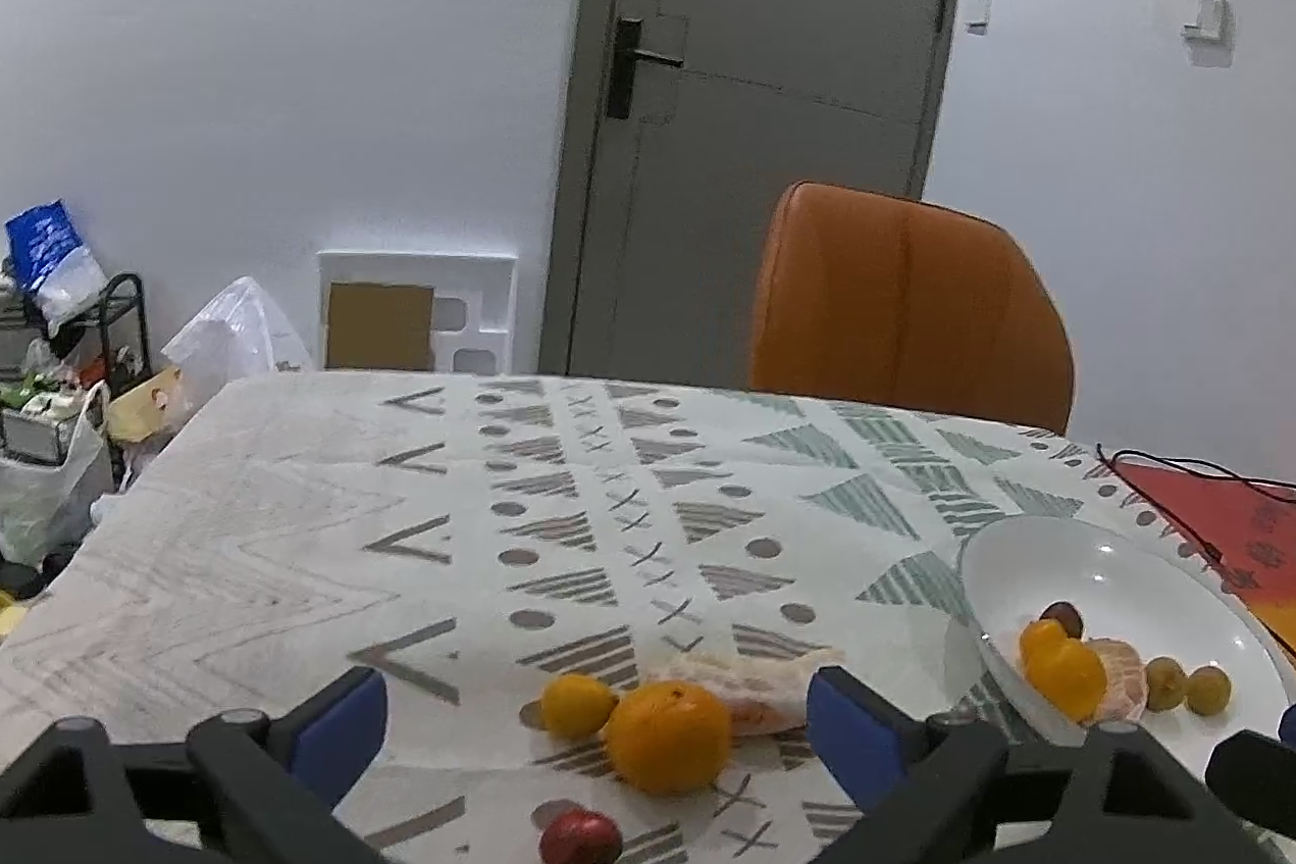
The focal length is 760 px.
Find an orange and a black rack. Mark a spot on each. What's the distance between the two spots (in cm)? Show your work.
Orange: at (668, 740), depth ≈ 23.9 cm
Black rack: at (124, 293), depth ≈ 152.1 cm
Offset in the image plane ≈ 130.5 cm
Depth offset = 152.1 - 23.9 = 128.2 cm
Total distance = √(offset in the image plane² + depth offset²) = √(130.5² + 128.2²) = 182.9 cm
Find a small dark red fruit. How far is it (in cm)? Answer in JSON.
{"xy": [583, 845], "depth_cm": 20.7}
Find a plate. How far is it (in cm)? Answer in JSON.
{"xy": [1019, 564], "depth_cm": 36.4}
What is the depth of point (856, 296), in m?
0.800
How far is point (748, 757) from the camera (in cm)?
26.9
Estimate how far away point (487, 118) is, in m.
1.498
